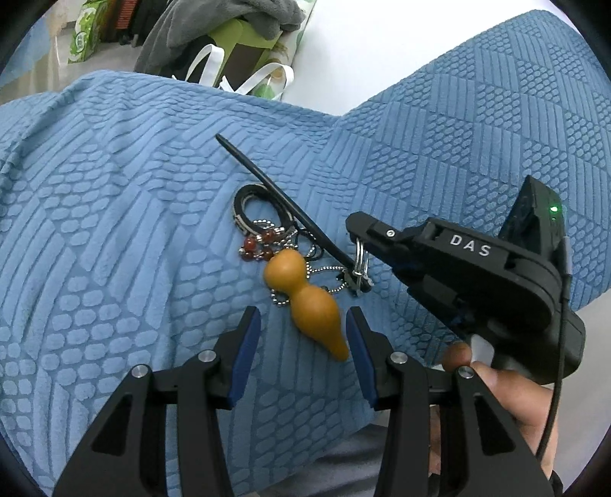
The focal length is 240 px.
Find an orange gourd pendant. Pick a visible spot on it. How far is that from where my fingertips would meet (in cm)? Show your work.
Where the fingertips would meet: pixel (302, 313), depth ≈ 13.1 cm
Orange gourd pendant: pixel (315, 311), depth ≈ 13.6 cm
Ahead = object depth − fingertip depth = 13.6 − 13.1 = 0.5 cm
Right of the fingertips ≈ 0.7 cm
Down from the fingertips ≈ 0.0 cm
Total distance = √(ahead² + right² + down²) = √(0.5² + 0.7² + 0.0²) = 0.9 cm
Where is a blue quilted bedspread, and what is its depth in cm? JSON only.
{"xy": [122, 268], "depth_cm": 9.7}
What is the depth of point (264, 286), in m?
0.15
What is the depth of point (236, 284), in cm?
13.8
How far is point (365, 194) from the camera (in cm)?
26.2
